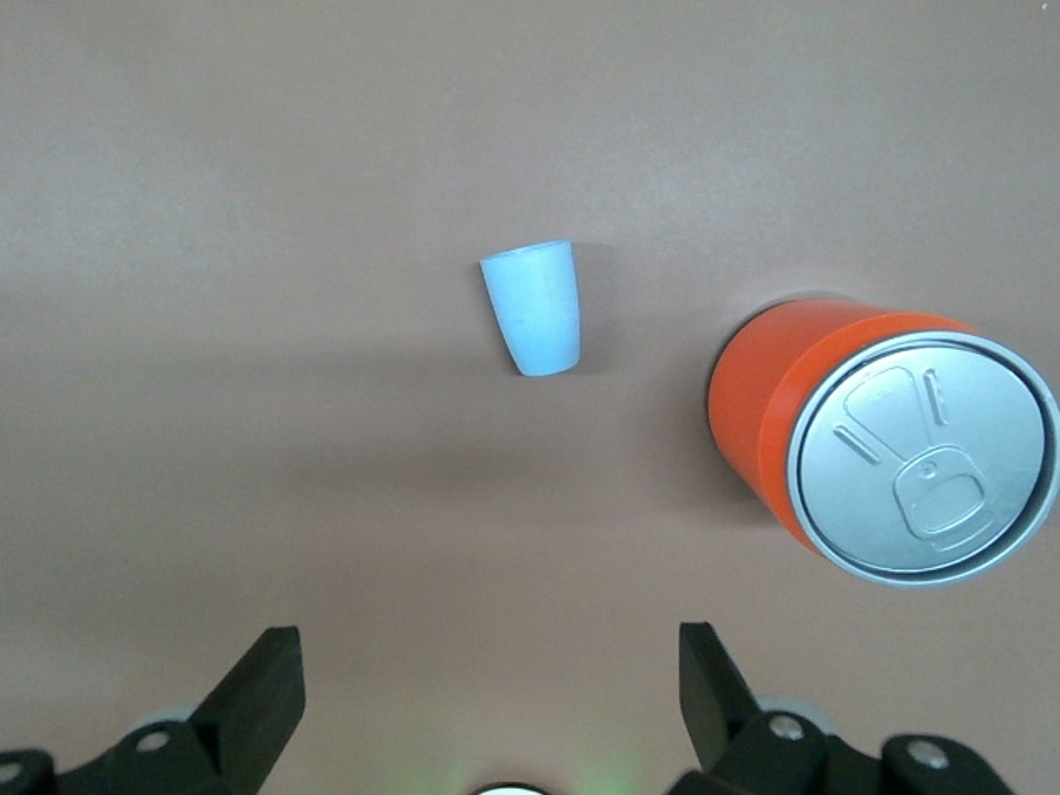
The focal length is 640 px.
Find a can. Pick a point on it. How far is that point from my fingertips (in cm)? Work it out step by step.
Where the fingertips would meet: at (492, 633), depth ≈ 16.4 cm
Can: at (888, 431), depth ≈ 39.4 cm
Forward = object depth − fingertip depth = 39.4 − 16.4 = 23.0 cm
Right of the fingertips ≈ 23.0 cm
Down from the fingertips ≈ -4.0 cm
Total distance = √(forward² + right² + down²) = √(23.0² + 23.0² + (-4.0)²) = 32.8 cm
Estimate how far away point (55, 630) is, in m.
0.682
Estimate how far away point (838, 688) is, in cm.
64.1
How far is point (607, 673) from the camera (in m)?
0.654
